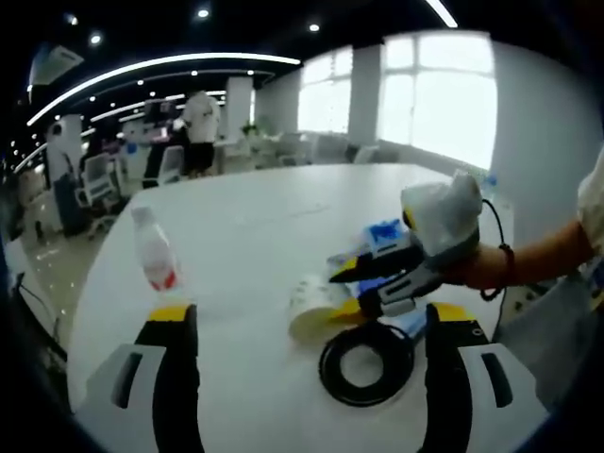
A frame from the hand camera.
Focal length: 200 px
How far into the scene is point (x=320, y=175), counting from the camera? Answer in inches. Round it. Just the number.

41

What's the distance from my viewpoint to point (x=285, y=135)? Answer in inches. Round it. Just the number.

117

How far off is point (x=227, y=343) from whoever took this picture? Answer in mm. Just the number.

212

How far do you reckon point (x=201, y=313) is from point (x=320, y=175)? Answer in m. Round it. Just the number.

0.91

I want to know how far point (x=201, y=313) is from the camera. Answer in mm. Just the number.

247

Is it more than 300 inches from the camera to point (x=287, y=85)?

no

